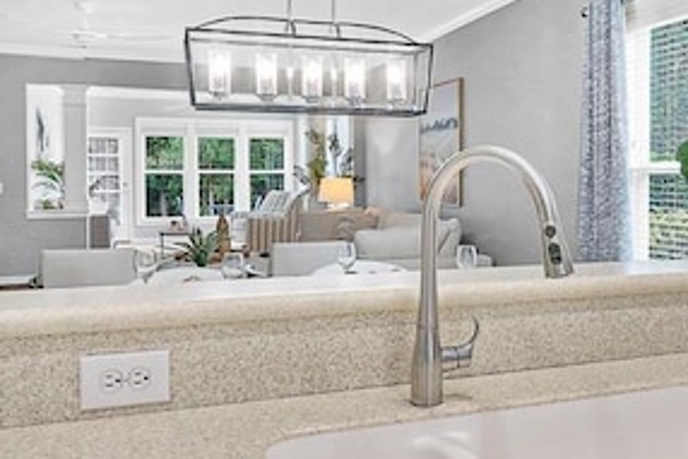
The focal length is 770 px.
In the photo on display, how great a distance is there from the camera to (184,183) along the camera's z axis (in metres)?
10.4

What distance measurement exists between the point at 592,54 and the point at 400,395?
336cm

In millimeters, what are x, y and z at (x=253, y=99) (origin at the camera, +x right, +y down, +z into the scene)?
(-395, -594, 3505)

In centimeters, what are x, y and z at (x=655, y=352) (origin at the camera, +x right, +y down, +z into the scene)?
(60, 23, 145)

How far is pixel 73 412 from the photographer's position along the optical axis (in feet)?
3.91

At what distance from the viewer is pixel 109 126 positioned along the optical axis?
33.2 feet

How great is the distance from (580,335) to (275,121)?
9.43 metres

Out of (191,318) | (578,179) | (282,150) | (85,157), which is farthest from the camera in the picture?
(282,150)

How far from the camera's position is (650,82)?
3.90 metres

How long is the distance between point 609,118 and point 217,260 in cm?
331

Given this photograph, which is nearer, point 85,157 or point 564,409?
point 564,409

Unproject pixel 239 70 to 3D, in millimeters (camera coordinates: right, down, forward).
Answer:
(-442, -694, 3357)

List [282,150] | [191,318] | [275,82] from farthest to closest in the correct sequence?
1. [282,150]
2. [275,82]
3. [191,318]

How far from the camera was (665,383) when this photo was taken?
1.30 metres

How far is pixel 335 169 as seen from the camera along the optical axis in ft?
32.6

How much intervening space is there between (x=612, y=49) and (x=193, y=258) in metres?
3.23

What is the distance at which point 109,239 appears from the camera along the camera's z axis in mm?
7646

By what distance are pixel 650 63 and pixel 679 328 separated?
2823 mm

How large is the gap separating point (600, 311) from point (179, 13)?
216 inches

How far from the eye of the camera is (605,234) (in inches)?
160

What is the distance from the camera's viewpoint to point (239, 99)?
3.45 metres

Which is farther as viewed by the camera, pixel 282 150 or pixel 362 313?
pixel 282 150
